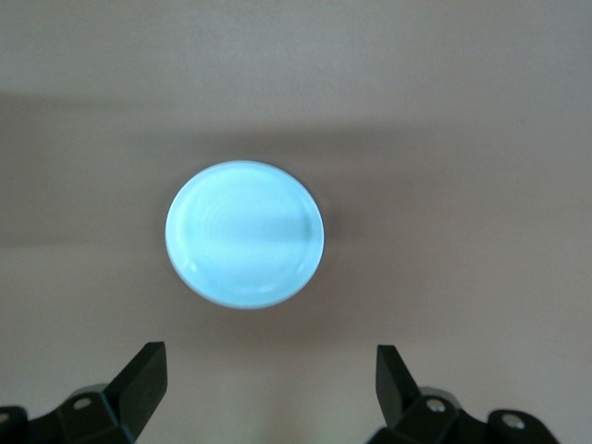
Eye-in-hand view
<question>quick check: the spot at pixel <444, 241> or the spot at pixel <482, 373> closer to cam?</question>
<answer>The spot at pixel <444, 241>.</answer>
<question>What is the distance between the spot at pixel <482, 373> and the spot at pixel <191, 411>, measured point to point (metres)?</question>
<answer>0.433 metres.</answer>
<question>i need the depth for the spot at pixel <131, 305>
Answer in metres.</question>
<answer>0.467 metres.</answer>
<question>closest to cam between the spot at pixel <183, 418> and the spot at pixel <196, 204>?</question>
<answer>The spot at pixel <196, 204>.</answer>
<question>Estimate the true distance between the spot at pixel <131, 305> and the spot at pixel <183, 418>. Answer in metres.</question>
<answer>0.201 metres.</answer>
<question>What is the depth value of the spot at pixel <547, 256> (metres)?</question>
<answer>0.461 metres.</answer>
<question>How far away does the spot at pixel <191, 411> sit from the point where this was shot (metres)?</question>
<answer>0.528 metres.</answer>
